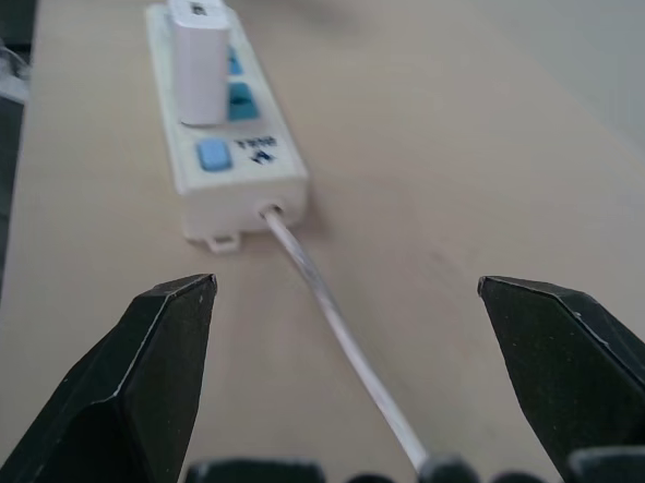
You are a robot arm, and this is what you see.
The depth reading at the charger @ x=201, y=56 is 7.5 inches.
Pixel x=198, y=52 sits 7.5 inches from the camera.
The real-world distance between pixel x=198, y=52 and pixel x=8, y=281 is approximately 5.3 inches.
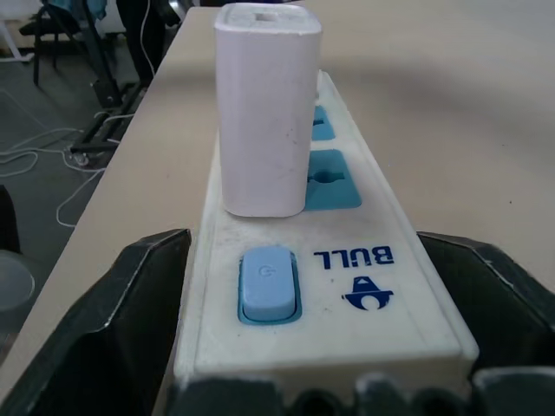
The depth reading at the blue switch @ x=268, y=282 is 2.8 inches.
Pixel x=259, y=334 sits 2.6 inches from the camera.
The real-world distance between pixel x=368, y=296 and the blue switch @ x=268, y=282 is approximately 0.8 inches.
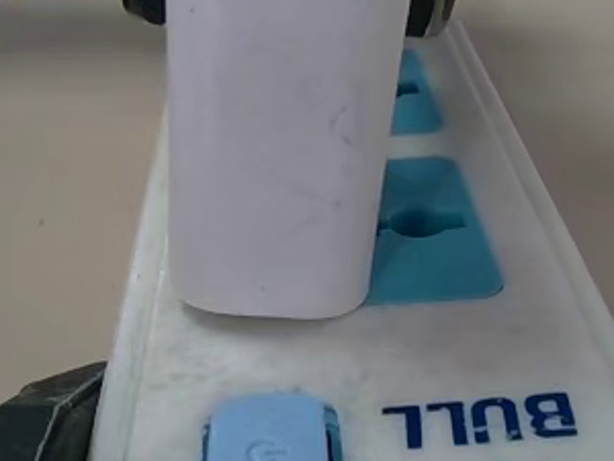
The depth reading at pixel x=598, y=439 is 2.9 inches.
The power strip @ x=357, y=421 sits 3.0 inches from the camera.
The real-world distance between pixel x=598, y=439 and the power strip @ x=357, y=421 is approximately 0.9 inches.
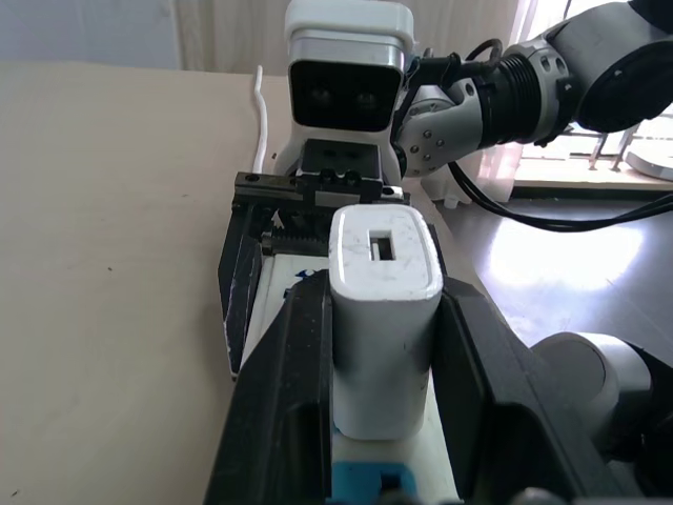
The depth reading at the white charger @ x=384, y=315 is 3.2 inches.
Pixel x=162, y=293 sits 8.1 inches from the camera.
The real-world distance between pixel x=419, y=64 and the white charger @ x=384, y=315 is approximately 5.0 inches.
